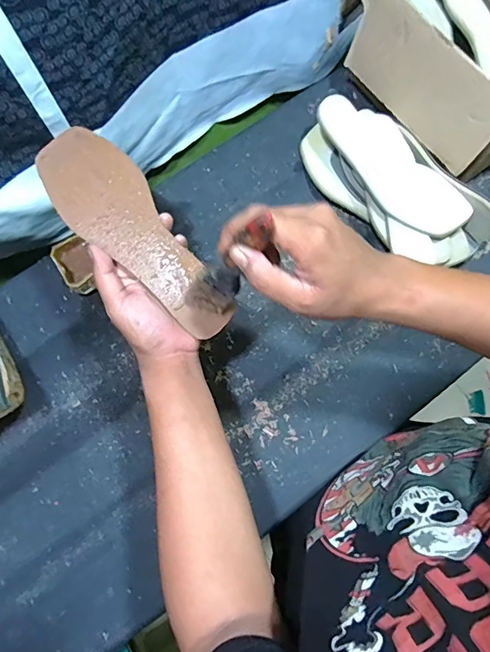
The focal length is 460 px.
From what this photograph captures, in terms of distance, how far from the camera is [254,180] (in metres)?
0.660

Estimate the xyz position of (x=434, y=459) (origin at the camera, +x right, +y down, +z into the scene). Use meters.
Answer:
(0.152, 0.108, 0.366)

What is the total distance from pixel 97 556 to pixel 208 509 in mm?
242

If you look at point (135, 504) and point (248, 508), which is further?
point (135, 504)

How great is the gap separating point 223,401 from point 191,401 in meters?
0.175

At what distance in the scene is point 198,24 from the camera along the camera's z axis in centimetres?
72.3

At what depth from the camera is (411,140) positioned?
0.618 meters

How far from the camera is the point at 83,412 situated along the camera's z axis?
0.605 meters

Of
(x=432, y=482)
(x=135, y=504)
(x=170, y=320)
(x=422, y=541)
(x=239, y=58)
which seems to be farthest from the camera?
(x=239, y=58)

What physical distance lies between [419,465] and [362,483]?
5.9cm

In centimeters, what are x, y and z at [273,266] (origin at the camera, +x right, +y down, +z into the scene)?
(2.0, -4.3, 33.2)

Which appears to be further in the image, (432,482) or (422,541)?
(432,482)

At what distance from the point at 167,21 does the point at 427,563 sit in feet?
2.510

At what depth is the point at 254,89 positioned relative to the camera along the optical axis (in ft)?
3.034

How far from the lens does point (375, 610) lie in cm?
25.6

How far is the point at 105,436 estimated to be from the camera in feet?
1.901

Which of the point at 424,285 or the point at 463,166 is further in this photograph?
the point at 463,166

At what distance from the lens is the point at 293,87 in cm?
96.5

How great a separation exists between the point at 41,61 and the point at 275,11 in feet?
1.378

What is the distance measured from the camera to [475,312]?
35.8cm

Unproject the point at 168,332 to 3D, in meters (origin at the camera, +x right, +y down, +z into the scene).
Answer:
(-0.071, 0.006, 0.421)

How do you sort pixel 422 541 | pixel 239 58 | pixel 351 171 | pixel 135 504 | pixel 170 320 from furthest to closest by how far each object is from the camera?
1. pixel 239 58
2. pixel 351 171
3. pixel 135 504
4. pixel 170 320
5. pixel 422 541
